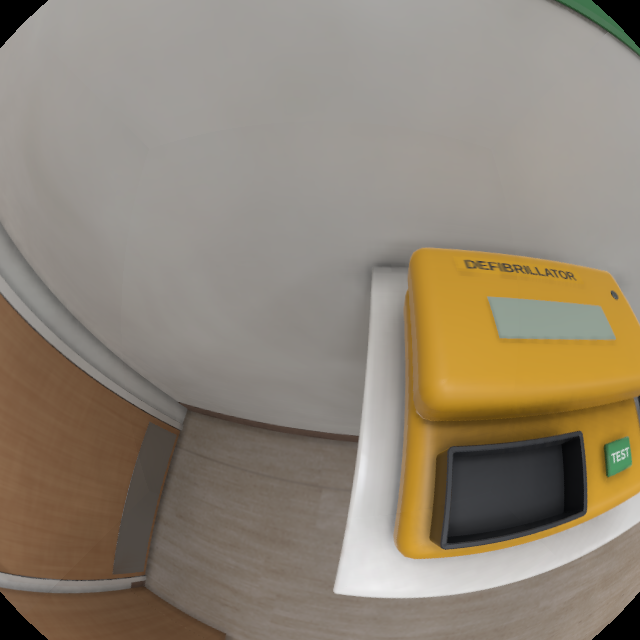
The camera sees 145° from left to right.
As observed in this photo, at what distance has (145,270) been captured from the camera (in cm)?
34.0

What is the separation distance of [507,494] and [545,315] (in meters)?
0.11

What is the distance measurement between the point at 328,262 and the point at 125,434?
3.681ft

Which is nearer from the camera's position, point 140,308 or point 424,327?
point 424,327

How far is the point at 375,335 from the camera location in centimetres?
21.5

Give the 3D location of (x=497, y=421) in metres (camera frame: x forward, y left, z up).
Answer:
(0.114, -0.104, -0.059)

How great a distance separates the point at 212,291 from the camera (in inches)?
13.99

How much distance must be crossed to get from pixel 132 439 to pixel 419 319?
1227 mm

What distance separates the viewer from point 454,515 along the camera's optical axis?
0.09 meters

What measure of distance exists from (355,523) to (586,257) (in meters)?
0.37

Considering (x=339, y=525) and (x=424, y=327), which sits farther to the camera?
(x=339, y=525)

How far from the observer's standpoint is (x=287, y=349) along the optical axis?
0.45m

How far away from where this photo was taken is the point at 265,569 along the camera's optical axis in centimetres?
67.5

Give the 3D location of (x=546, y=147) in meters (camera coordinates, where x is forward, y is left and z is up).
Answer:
(0.117, -0.195, 0.148)

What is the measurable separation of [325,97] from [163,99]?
153 mm

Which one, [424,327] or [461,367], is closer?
[461,367]

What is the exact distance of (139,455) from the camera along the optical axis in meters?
0.83

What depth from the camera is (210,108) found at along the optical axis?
0.15 m

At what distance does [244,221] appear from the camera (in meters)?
0.25

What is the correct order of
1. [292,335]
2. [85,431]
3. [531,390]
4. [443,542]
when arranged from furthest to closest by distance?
[85,431]
[292,335]
[531,390]
[443,542]

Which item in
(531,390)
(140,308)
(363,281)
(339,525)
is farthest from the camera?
(339,525)

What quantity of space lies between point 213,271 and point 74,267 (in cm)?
40.8

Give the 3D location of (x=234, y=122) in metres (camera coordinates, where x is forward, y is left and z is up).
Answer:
(0.163, 0.074, 0.170)
